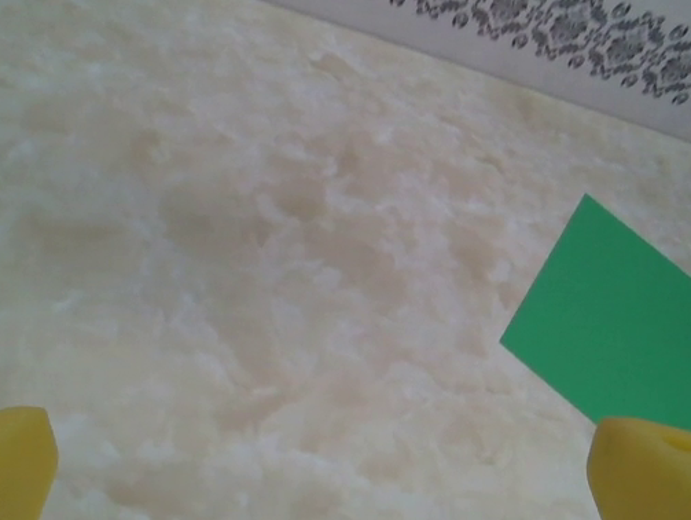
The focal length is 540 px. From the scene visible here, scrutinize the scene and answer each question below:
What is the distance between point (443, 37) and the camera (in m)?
0.49

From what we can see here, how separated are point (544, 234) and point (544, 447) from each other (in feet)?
0.55

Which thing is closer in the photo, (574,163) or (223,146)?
(223,146)

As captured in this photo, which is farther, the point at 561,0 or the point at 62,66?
the point at 561,0

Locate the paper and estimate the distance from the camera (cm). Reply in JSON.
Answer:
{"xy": [638, 326], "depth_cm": 42.2}

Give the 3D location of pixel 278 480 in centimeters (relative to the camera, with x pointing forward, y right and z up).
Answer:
(28.2, -3.5, -11.4)

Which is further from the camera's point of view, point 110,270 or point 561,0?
point 561,0

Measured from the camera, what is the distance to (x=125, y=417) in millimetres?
270

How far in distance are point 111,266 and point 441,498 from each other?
0.23 metres

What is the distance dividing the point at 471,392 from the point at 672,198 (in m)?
0.32

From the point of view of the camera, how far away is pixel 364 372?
0.33 metres

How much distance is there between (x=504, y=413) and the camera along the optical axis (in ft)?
1.14

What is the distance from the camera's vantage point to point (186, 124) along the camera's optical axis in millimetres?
370

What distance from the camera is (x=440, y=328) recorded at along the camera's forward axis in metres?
0.36

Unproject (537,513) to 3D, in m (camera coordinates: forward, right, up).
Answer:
(0.322, 0.111, -0.147)

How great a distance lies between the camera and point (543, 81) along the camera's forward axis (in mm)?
525

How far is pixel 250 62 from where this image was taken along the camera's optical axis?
420mm

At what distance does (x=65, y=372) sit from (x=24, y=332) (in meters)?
0.03
